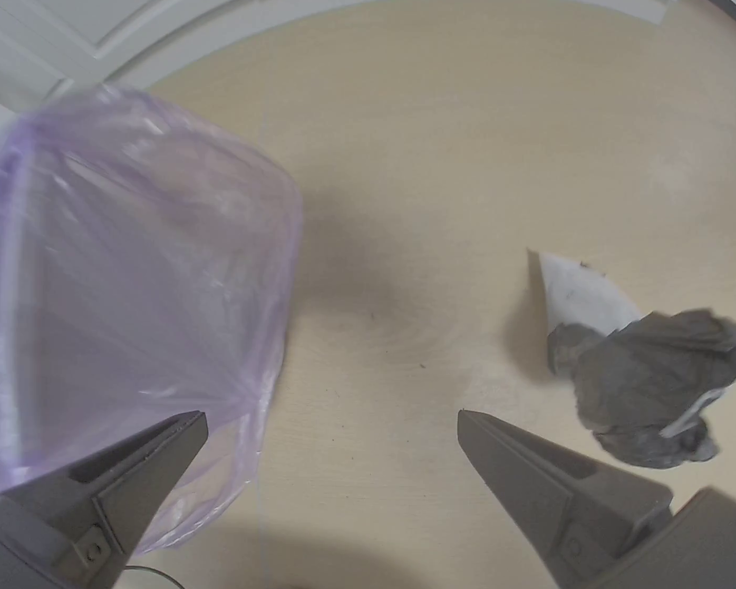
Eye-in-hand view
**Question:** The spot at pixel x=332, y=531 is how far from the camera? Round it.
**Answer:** 24 centimeters

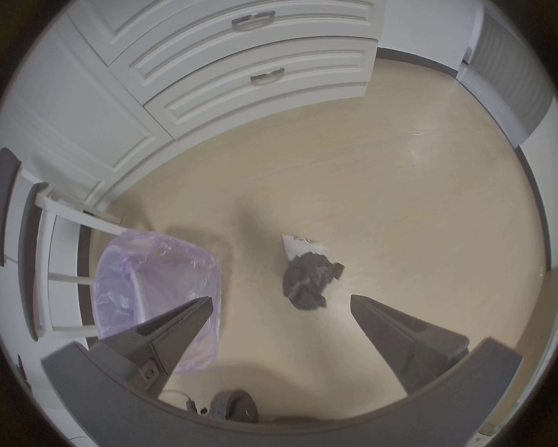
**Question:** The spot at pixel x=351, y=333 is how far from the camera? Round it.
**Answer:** 29 centimeters

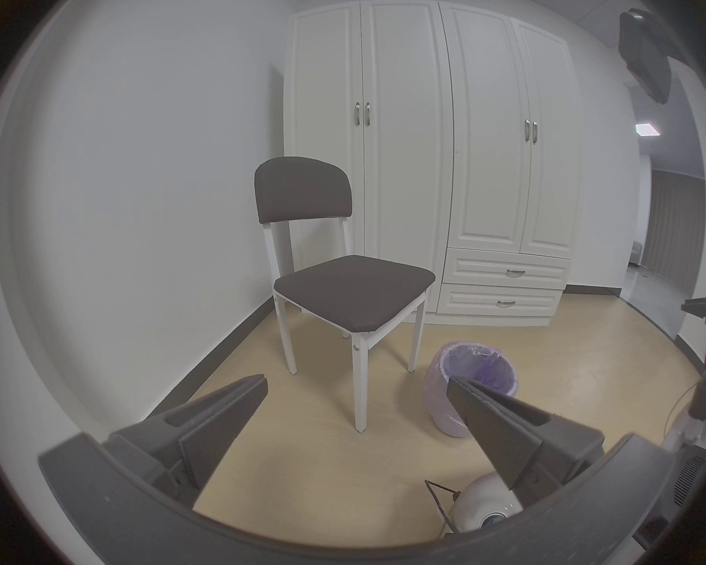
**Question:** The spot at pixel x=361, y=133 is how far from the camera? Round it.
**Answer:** 76 centimeters

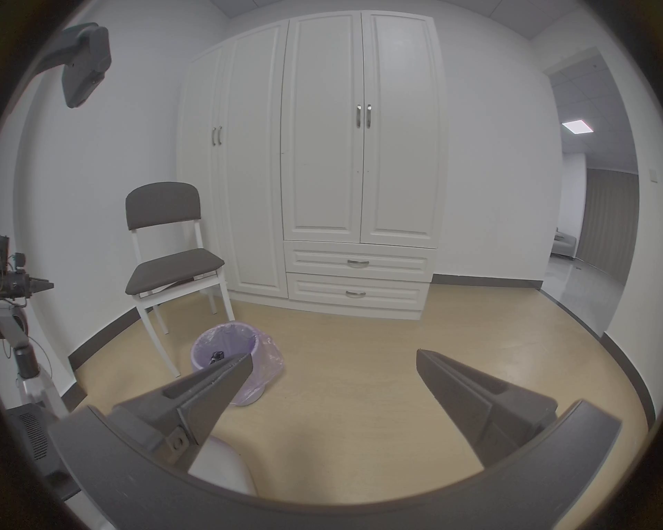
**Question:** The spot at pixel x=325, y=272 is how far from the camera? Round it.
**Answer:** 96 centimeters

